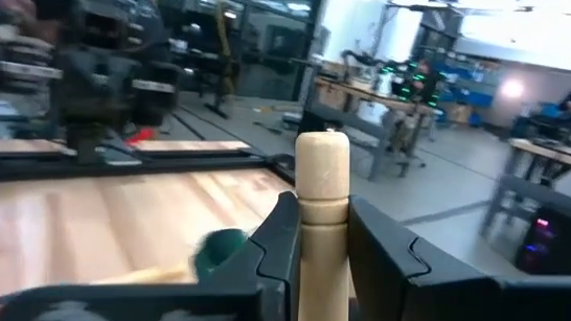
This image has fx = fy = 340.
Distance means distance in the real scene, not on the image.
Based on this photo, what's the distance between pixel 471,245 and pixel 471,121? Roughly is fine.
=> about 2.8 m
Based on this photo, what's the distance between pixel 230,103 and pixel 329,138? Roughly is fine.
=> about 5.3 m
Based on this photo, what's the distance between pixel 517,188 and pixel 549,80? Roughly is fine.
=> about 2.6 m
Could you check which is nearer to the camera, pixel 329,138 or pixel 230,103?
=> pixel 329,138
